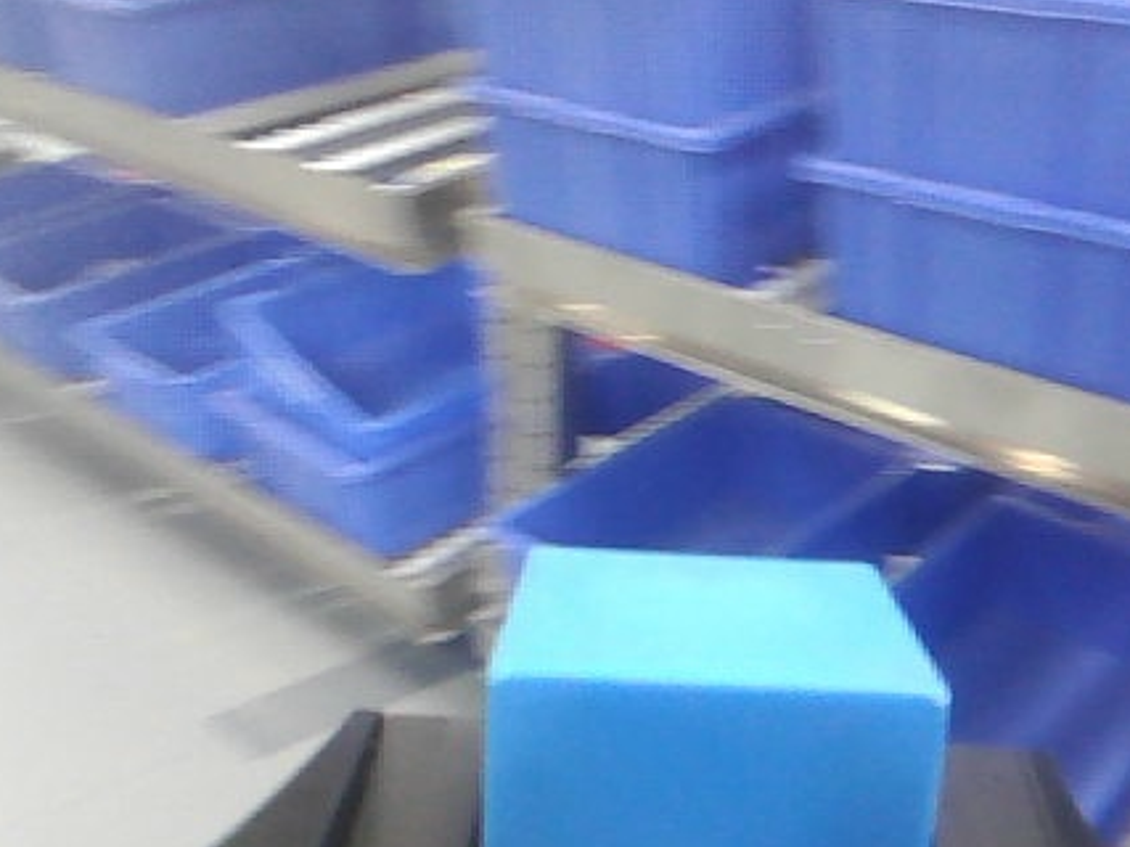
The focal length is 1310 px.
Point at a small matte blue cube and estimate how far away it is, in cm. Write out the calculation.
Location: (721, 729)
Endpoints: (489, 806), (933, 828)
Size in pixels = sqrt((933 - 489)^2 + (828 - 806)^2) = 445 px
Real size: about 3.4 cm
Distance from the camera = focal length * real size / size in pixels = 1310 * 3.4 / 445 = 10.0 cm
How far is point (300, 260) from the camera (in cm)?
202.7
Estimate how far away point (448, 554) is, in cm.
188.8
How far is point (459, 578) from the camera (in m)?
1.85
